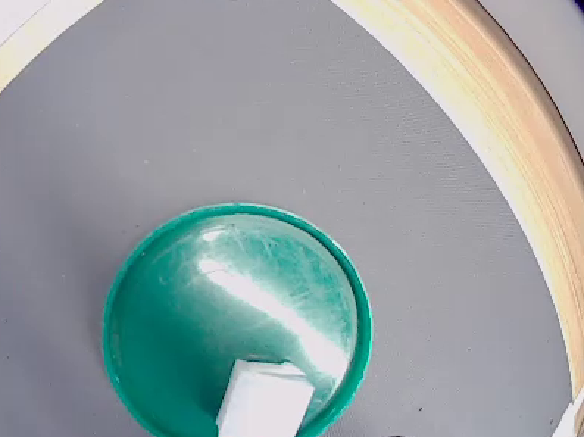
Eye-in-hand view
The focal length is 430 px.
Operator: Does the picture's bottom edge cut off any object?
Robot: Yes, the bottom edge cuts off an object.
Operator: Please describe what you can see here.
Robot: A round green lid or shallow dish sits on a grey surface with a curved pale wooden edge, and a white blocky object is at the bottom of the view.
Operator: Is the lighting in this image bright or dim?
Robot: Bright, with some glare
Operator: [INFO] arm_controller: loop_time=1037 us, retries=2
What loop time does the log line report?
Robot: 1037 us
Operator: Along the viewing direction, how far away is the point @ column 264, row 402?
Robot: The point @ column 264, row 402 sits about 0.115 meters away.
